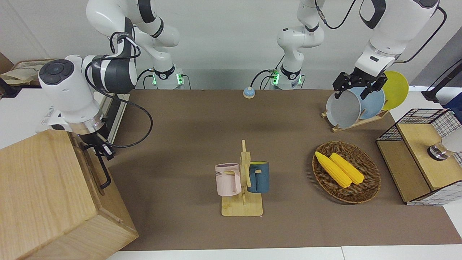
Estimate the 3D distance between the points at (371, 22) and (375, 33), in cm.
3.0
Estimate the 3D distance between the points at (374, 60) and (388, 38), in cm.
5.7
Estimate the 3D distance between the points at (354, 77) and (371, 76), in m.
0.048
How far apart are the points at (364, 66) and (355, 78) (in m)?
0.105
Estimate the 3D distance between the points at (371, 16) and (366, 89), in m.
0.252
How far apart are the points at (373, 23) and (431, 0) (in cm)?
11.8
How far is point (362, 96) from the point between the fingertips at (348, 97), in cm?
4.5
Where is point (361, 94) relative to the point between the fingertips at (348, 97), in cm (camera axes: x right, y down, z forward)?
4.4, -0.9, -0.1
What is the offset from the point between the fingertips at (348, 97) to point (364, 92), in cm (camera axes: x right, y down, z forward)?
4.3, -1.3, -1.8
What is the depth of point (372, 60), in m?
0.582
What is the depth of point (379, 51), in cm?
57.7
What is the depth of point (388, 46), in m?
0.559
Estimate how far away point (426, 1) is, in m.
0.474
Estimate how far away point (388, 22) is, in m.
0.533
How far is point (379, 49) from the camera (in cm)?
57.6
